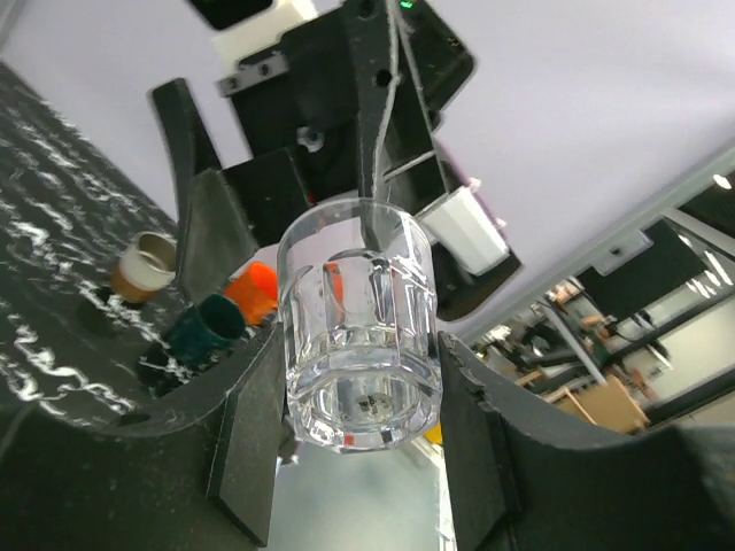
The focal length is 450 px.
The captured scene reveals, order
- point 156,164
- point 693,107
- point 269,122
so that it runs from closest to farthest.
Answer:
1. point 269,122
2. point 693,107
3. point 156,164

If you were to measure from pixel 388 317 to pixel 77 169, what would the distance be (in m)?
0.817

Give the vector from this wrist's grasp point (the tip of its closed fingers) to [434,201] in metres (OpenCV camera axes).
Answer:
(0.036, -0.060, 0.081)

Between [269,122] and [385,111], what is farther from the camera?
[269,122]

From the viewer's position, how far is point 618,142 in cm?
75.4

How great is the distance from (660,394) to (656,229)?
5.068 m

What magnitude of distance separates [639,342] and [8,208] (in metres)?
6.148

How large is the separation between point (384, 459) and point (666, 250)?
0.711 m

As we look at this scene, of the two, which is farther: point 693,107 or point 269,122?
point 693,107

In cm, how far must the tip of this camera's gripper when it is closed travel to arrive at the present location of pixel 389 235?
3.5

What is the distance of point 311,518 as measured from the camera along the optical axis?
65.8cm

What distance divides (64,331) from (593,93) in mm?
854

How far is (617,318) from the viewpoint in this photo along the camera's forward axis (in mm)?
955

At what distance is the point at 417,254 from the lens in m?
0.153

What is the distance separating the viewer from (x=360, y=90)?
0.193 meters

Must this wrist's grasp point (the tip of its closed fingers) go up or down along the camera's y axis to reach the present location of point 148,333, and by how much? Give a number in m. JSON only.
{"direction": "down", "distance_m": 0.059}

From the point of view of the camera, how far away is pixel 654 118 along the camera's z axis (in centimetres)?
73.3

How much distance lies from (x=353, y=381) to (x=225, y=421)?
0.163ft

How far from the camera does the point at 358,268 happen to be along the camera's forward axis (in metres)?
0.138

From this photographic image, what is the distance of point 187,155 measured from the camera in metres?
0.223

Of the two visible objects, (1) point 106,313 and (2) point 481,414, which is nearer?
(2) point 481,414

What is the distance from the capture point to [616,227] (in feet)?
2.630

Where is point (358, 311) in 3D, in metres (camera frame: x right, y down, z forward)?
(-0.003, 0.009, 0.130)

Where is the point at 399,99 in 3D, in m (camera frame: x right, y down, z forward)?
(0.014, -0.086, 0.213)

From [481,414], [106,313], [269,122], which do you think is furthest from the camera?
[106,313]

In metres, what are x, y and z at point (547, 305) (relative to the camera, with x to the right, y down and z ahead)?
(0.427, 0.063, 1.069)

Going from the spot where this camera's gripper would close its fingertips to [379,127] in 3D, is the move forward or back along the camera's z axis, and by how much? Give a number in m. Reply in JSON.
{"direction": "forward", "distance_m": 0.035}
